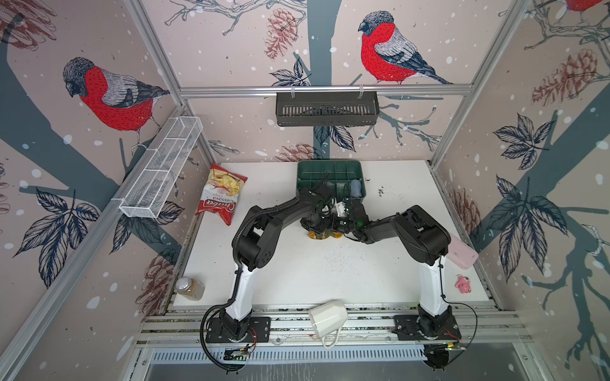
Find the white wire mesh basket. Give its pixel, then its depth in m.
(145, 197), 0.706 m
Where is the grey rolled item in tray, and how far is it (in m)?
(355, 186), 1.040 m
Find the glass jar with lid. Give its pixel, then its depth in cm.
(193, 289), 76.2 cm
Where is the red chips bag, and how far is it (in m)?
(223, 186), 1.052 m
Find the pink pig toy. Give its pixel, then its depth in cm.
(463, 283), 81.9 cm
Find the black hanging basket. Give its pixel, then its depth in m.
(292, 110), 0.947 m
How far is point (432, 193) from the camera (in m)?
1.109
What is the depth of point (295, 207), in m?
0.646
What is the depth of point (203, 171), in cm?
117.5
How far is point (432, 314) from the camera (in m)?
0.631
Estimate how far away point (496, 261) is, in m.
0.847
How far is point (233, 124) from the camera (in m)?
1.086
